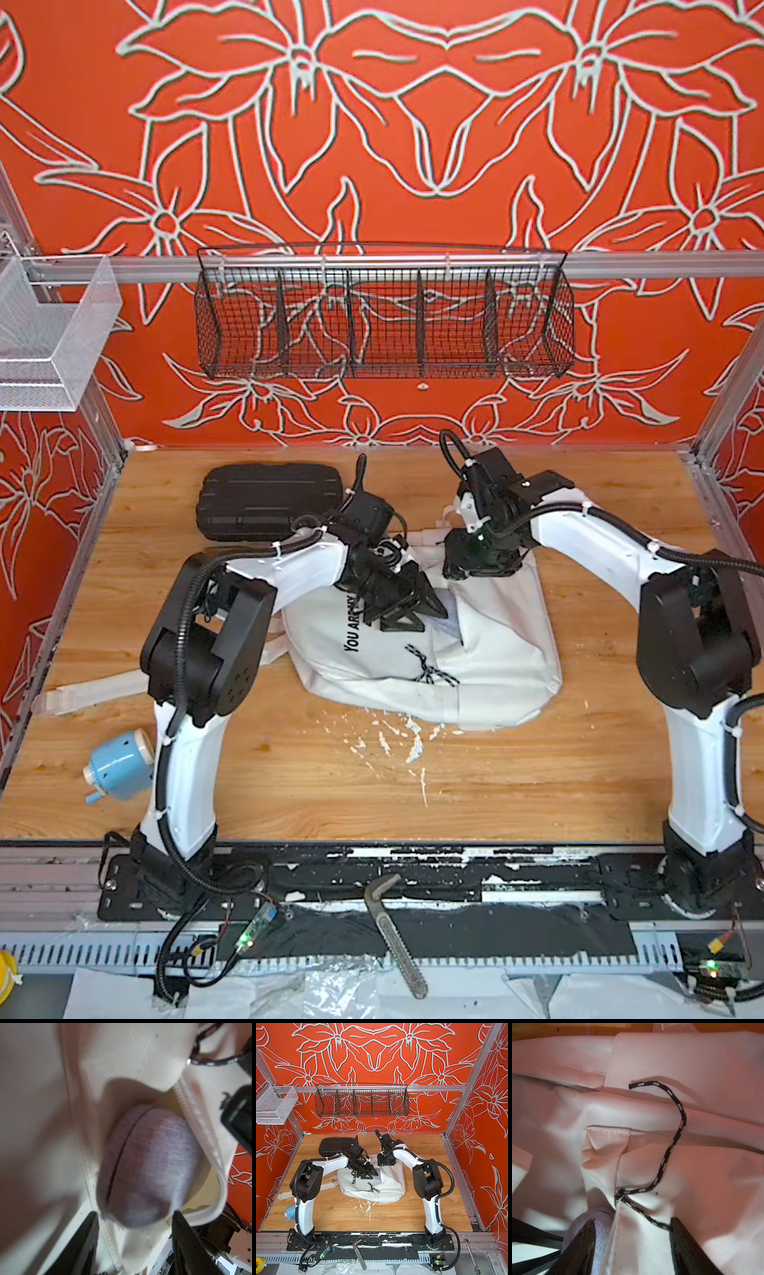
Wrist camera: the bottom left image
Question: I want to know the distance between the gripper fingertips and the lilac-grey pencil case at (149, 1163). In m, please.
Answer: The fingertips are 0.042 meters from the lilac-grey pencil case at (149, 1163).

